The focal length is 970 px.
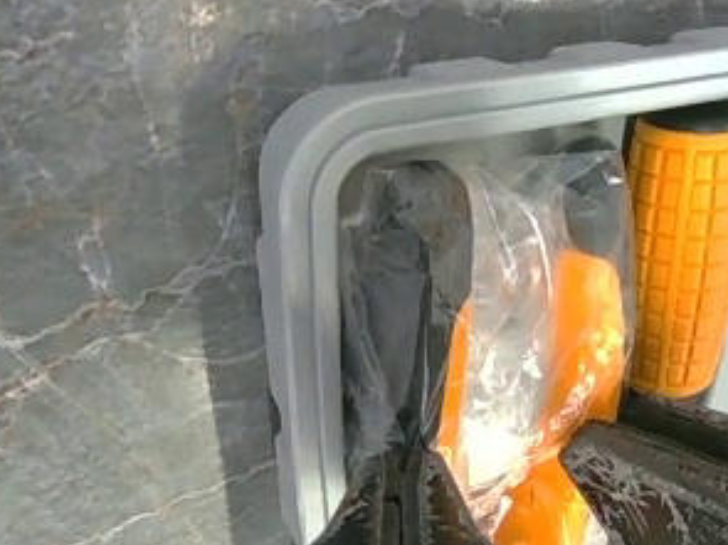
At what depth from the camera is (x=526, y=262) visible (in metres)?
0.153

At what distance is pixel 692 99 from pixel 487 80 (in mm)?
39

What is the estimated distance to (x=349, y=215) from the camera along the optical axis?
0.497 feet

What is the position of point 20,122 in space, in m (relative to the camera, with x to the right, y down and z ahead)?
(-0.047, -0.020, 0.137)

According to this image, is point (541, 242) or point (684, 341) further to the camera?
point (684, 341)

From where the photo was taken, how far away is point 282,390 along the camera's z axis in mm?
158

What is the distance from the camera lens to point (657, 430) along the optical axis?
0.559ft

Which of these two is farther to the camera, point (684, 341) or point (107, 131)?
point (684, 341)

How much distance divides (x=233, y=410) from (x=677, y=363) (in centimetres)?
8.3

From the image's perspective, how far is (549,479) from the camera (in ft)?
0.570

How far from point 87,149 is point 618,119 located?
91 mm

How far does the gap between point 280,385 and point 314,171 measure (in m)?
0.041

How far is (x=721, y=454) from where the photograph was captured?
0.523 feet

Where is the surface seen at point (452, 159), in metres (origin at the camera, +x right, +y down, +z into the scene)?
(0.015, -0.018, 0.158)

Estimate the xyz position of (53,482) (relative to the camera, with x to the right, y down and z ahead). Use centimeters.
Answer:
(-5.1, 3.5, 16.0)

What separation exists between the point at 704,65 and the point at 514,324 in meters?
0.053

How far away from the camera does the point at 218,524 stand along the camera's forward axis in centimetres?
17.8

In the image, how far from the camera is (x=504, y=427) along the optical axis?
0.160 metres

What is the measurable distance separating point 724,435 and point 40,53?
122 mm

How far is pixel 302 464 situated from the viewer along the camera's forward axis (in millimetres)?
160
